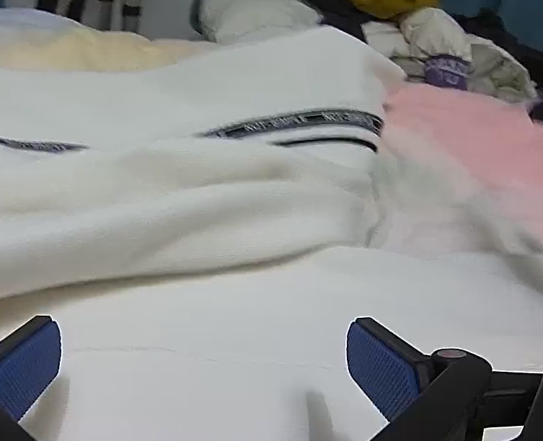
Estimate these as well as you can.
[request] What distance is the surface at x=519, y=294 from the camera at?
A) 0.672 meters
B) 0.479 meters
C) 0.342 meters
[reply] C)
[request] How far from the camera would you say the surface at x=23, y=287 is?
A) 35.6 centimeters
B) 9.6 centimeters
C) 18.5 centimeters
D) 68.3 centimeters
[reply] C)
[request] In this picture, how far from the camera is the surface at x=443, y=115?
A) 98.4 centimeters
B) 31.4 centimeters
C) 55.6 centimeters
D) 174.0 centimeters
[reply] C)
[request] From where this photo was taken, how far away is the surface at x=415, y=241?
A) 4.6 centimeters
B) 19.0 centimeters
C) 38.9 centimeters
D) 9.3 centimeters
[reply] C)
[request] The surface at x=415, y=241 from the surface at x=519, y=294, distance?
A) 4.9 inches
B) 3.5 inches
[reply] B)
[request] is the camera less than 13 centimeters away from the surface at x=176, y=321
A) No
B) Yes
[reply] A)
